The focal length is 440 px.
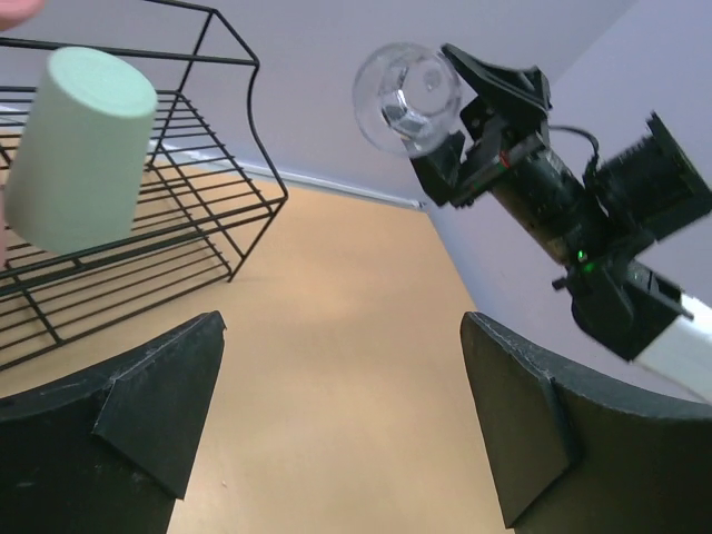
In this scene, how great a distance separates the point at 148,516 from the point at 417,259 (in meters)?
0.807

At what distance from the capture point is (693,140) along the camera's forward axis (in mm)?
665

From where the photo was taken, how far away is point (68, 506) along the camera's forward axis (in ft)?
0.238

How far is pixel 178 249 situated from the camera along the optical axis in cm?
55.4

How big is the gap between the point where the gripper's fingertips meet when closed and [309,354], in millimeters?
447

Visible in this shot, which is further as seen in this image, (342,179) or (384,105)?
(342,179)

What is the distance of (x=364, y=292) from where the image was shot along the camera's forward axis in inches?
28.56

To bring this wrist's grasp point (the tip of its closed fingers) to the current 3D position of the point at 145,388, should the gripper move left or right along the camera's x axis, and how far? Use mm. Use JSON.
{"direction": "left", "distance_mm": 42}

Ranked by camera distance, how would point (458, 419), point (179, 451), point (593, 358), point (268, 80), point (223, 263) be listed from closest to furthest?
1. point (179, 451)
2. point (223, 263)
3. point (268, 80)
4. point (458, 419)
5. point (593, 358)

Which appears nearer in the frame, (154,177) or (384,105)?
(384,105)

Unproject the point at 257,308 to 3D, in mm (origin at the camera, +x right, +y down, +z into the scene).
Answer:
(-134, 47, 575)

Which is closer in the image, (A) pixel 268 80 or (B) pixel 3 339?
(B) pixel 3 339

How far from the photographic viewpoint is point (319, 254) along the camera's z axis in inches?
28.05

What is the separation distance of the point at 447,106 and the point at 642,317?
227mm

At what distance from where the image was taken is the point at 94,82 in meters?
0.258

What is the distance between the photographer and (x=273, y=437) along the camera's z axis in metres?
0.486

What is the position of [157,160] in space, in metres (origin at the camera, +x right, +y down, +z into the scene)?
(-0.286, -0.160, 0.614)

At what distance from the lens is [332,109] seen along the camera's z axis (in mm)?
713

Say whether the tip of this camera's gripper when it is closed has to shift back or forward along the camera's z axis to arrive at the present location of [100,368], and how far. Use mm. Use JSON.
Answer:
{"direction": "back", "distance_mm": 54}

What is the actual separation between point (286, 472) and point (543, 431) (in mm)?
443

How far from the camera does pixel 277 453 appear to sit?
1.568 feet

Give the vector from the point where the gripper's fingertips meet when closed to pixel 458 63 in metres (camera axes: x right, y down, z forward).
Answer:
(0.069, -0.149, 0.124)

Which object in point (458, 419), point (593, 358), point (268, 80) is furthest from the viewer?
point (593, 358)

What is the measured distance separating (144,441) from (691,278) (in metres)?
0.800

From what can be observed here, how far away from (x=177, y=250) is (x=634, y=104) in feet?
2.504

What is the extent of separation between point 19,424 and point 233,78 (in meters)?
0.630

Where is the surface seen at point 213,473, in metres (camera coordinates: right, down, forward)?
(-0.144, 0.198, 0.427)
